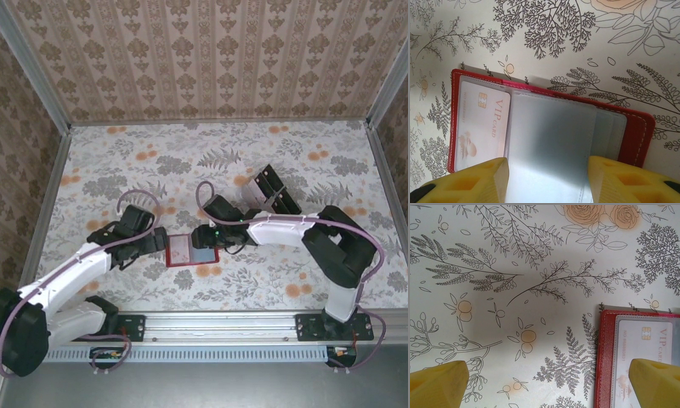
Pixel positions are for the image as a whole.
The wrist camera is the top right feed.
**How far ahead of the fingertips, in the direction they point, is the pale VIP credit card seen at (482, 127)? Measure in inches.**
about 1.7 in

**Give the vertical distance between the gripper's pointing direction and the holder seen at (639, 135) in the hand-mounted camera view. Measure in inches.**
0.7 in up

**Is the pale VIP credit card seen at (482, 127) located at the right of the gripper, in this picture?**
no

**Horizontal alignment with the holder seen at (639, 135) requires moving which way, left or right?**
right

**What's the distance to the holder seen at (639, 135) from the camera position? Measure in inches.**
about 3.4 in

